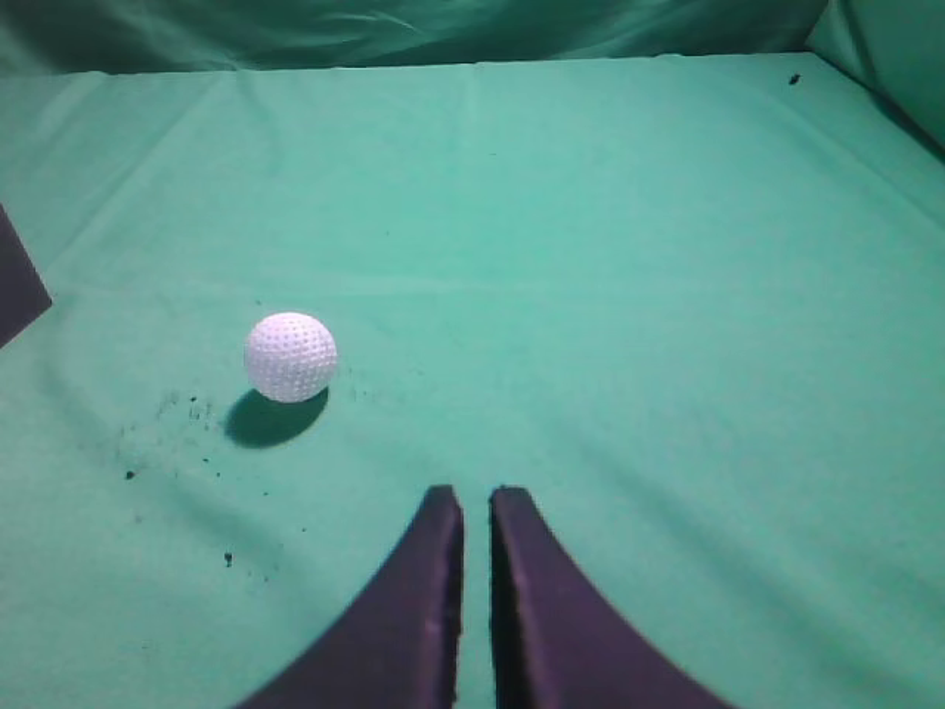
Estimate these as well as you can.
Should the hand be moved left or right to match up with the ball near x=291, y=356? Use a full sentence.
Relative to my fingers, the ball near x=291, y=356 is on my left.

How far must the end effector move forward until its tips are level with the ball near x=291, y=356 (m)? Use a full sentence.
The remaining forward travel before the fingers are even with the ball near x=291, y=356 is 0.174 m.

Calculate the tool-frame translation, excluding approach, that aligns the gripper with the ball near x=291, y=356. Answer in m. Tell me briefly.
Move 0.071 m to the left and 0.064 m down.

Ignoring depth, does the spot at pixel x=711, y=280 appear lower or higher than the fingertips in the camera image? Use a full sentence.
The spot at pixel x=711, y=280 is higher in the camera image.

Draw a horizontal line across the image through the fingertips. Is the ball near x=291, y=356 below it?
No.

